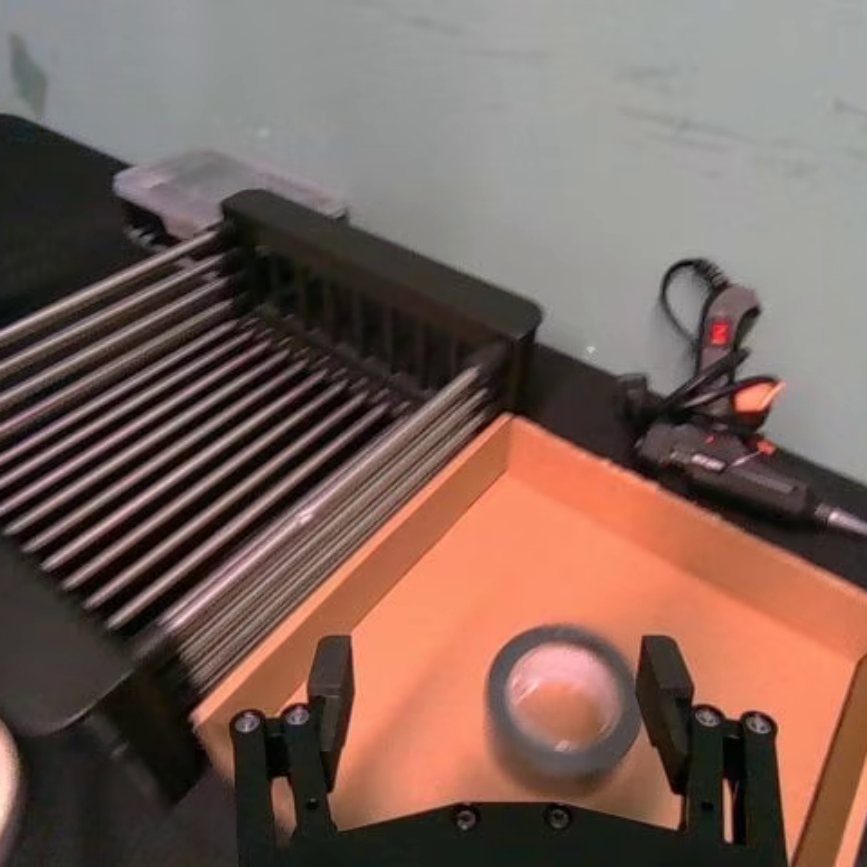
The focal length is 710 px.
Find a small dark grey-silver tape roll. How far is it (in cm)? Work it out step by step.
Pixel: (595, 759)
Opposite edges: (548, 627), (575, 779)
Size in the image = √((575 − 548)² + (779 − 627)²) = 154 px
Physical size ≈ 6.0 cm
Distance = focal length × physical size / size in the image = 710 × 6.0 / 154 = 27.7 cm
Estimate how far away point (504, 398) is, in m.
0.362
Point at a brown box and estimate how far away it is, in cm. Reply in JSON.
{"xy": [530, 533], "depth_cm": 35.9}
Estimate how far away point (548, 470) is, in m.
0.370
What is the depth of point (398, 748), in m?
0.279
